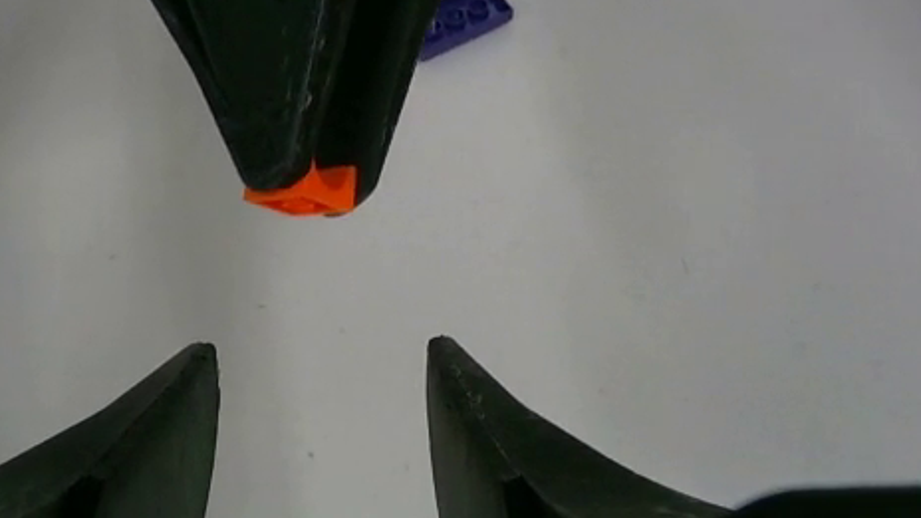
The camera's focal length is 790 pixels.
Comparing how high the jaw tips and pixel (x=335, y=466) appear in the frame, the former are higher.
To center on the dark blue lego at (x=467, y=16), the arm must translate right.
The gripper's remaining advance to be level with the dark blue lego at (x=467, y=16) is 33.7 cm.
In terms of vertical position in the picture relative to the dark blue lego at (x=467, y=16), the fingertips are further down.
